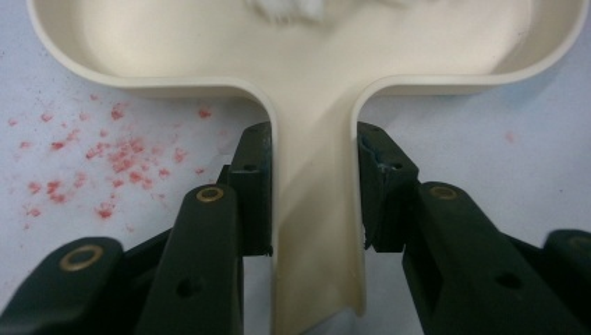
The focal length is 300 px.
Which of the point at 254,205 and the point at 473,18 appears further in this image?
the point at 473,18

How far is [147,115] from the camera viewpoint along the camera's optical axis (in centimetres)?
10.9

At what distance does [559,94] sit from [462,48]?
0.143ft

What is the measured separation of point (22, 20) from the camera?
0.112 m

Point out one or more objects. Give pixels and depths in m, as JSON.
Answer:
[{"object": "handle", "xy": [314, 210], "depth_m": 0.091}]

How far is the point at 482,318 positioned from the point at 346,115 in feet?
0.209

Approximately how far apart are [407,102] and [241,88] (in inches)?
2.26

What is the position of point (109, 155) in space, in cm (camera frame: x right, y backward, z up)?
(-6.6, -10.8, 0.4)

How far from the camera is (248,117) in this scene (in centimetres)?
10.2

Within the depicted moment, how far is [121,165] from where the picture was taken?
0.353 ft

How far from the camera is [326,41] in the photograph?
10.0 centimetres

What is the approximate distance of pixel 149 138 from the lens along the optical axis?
0.356ft

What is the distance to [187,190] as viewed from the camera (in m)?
0.107

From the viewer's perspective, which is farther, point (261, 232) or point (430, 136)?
point (430, 136)

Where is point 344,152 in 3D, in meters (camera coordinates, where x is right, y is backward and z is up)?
(0.015, -0.091, 0.004)

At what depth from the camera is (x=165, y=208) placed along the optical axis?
107mm

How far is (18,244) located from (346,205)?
11.5cm

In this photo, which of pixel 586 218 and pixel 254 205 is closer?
pixel 254 205
